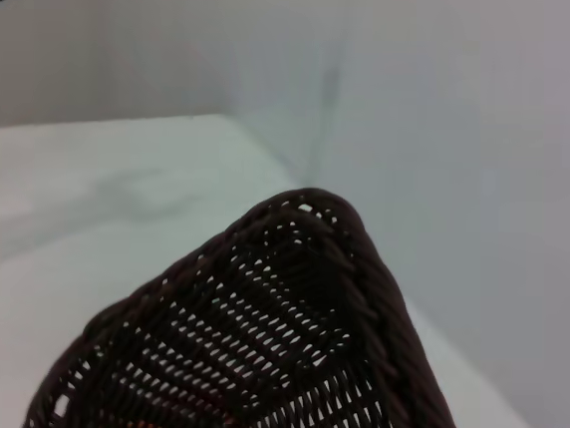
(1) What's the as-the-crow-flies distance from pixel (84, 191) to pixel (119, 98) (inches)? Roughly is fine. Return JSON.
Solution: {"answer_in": 23}
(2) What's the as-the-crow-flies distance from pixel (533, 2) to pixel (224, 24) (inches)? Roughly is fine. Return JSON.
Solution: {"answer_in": 19}
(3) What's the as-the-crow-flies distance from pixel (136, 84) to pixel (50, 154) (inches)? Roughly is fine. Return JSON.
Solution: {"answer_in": 18}
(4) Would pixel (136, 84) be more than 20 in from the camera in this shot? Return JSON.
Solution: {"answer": true}
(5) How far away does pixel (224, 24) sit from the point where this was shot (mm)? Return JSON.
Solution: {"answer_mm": 851}
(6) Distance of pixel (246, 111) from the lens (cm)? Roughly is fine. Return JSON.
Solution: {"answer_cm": 83}
